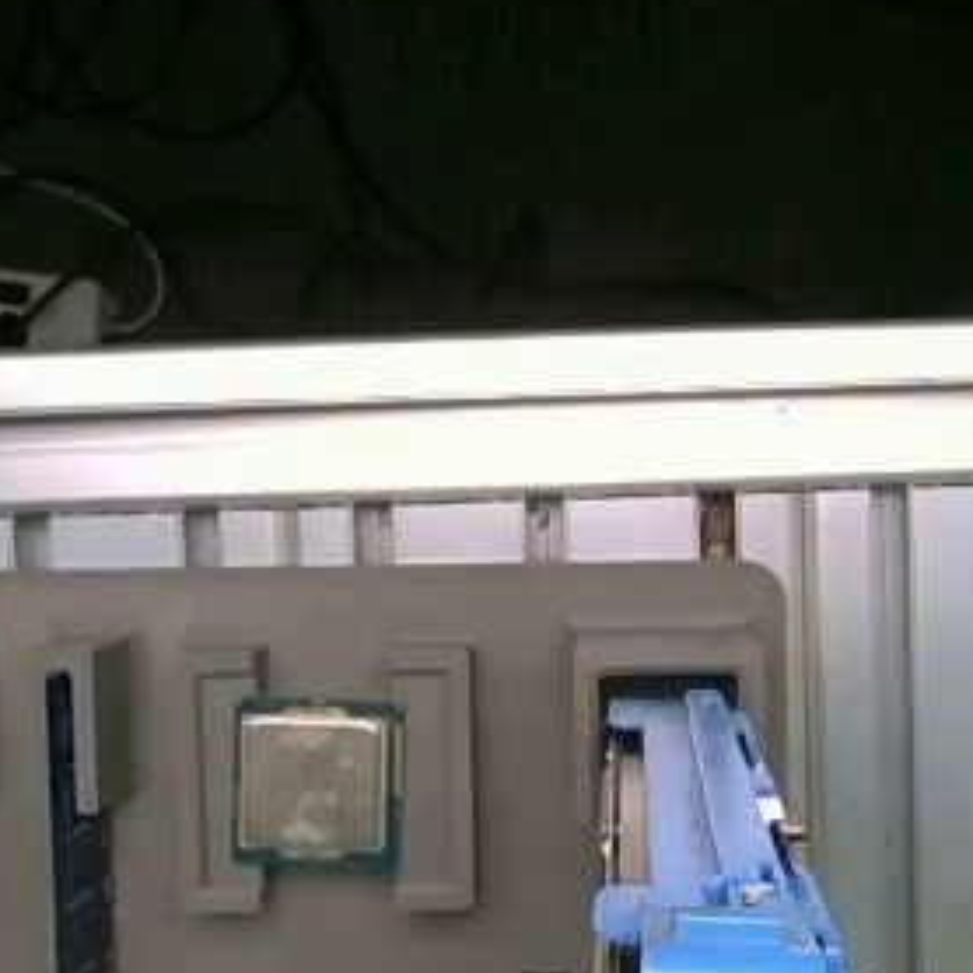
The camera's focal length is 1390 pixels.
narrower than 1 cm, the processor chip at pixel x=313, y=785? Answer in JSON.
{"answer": false}

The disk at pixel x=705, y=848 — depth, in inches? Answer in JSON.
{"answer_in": 6.9}

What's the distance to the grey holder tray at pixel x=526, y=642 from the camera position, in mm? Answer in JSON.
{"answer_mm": 316}

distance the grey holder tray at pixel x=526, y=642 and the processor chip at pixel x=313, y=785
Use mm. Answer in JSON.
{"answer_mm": 57}

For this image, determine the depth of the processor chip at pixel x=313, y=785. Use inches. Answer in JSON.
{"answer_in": 12.0}

